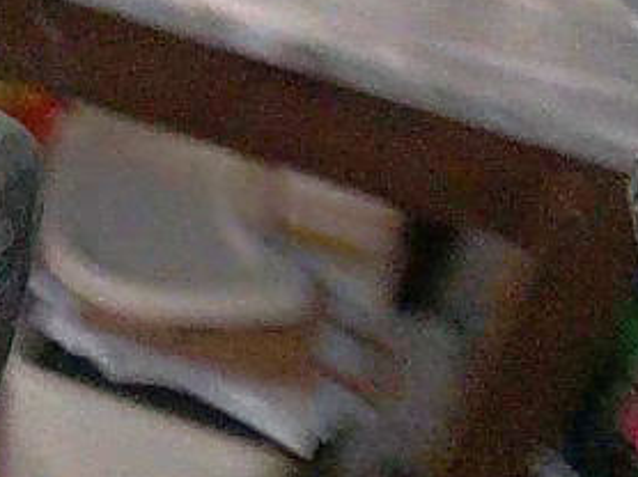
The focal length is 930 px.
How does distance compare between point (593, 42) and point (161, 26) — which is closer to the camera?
point (161, 26)

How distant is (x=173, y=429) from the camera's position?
3.005 ft

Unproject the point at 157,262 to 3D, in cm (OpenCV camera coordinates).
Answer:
(-16.7, 2.3, 96.8)

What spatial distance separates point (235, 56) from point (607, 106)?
212 mm

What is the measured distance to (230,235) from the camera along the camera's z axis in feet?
3.414

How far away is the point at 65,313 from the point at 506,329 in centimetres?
48.6

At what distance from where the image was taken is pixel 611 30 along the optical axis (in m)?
0.693

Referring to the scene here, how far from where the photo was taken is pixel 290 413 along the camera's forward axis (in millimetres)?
906

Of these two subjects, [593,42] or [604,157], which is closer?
[604,157]

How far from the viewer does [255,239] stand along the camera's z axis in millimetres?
1045

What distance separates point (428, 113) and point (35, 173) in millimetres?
435

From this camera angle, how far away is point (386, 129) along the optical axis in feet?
1.737

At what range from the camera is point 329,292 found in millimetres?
1037

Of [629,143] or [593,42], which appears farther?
[593,42]

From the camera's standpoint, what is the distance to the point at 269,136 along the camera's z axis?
0.543 meters

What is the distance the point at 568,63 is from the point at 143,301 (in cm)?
49.9

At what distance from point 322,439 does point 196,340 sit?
15.2cm

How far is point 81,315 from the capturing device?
0.912 meters

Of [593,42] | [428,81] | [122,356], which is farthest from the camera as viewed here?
[122,356]

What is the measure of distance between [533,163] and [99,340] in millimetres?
515

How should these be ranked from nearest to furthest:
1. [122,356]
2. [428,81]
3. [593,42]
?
[428,81] < [593,42] < [122,356]

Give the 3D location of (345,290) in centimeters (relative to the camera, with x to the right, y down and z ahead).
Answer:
(2.7, 5.3, 104.4)

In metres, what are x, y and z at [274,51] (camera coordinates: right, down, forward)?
(-0.024, -0.100, 0.491)
